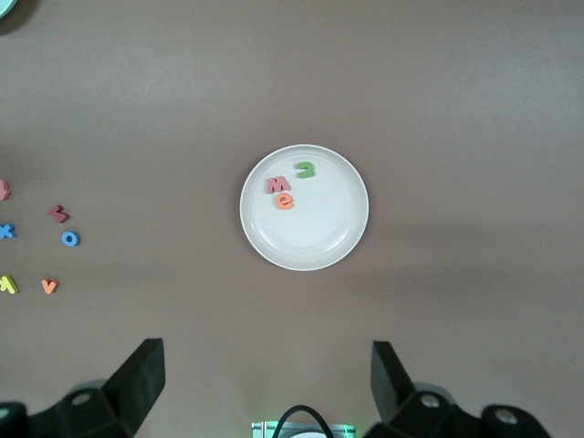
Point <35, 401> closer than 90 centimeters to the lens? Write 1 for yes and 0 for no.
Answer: 1
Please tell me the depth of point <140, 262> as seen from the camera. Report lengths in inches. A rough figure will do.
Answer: Close to 23 inches.
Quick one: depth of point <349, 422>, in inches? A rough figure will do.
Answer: Maybe 26 inches.
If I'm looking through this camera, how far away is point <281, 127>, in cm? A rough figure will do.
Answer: Depth: 54 centimeters.
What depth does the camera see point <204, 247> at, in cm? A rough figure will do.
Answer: Point <204, 247> sits about 59 centimeters away.
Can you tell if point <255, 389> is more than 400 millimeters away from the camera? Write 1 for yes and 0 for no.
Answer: 1
